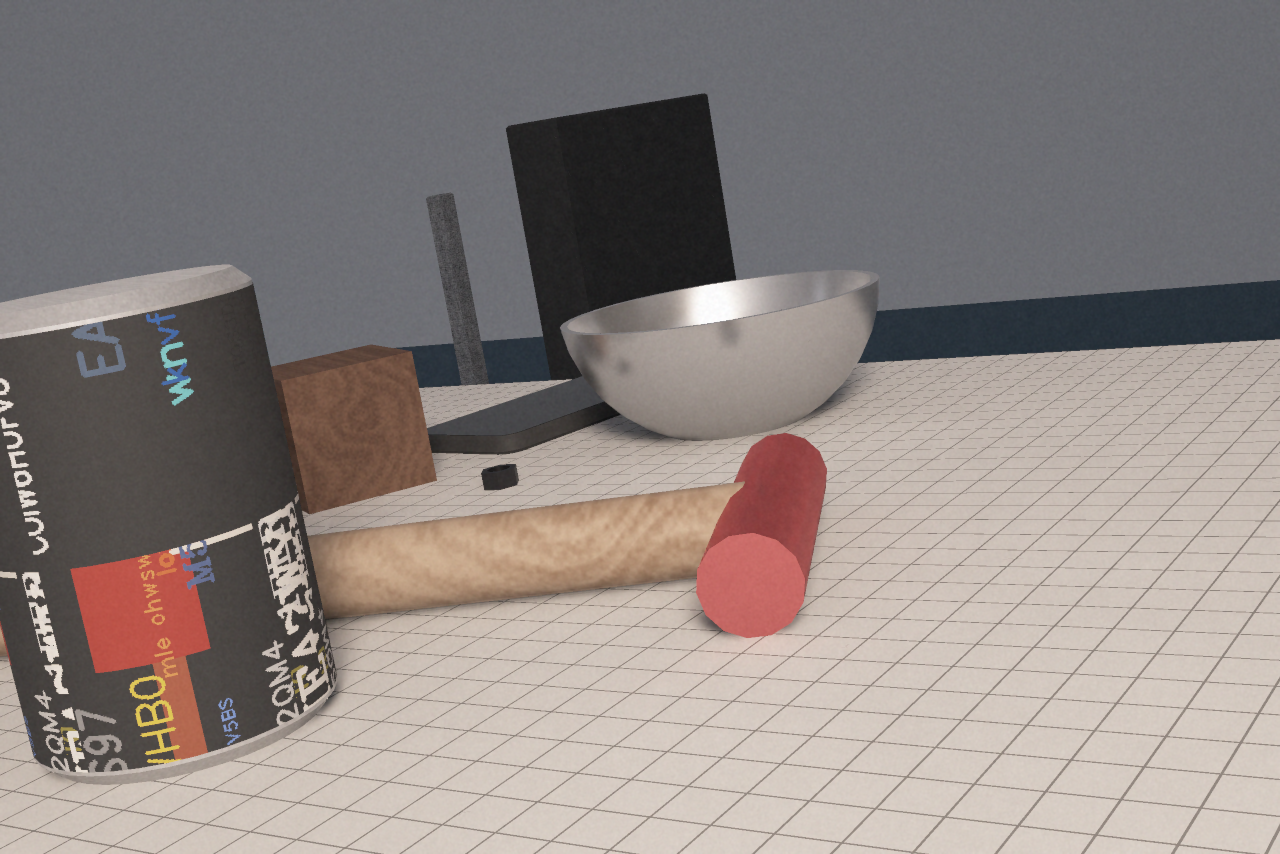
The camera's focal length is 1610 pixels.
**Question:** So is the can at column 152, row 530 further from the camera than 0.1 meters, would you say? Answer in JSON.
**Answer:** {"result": true}

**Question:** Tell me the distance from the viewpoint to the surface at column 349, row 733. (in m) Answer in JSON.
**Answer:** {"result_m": 0.376}

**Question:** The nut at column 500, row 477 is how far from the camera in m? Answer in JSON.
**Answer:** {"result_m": 0.606}

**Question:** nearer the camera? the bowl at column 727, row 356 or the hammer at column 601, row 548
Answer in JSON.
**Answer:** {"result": "hammer"}

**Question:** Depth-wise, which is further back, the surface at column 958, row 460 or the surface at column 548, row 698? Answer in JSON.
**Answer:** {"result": "surface at column 958, row 460"}

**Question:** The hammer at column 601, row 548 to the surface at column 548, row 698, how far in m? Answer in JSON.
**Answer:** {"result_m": 0.072}

